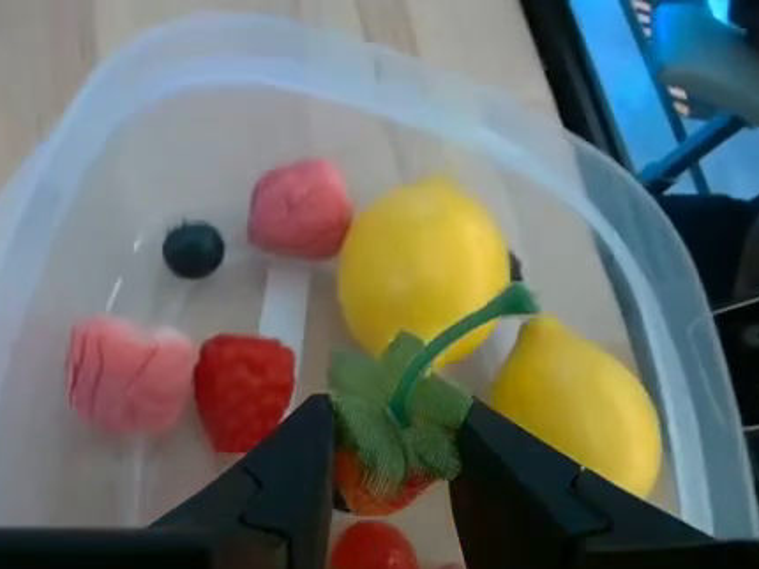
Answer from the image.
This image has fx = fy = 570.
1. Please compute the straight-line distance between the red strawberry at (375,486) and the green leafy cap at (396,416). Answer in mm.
About 12 millimetres.
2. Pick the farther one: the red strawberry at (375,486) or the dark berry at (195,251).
The dark berry.
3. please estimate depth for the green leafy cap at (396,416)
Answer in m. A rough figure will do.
About 0.10 metres.
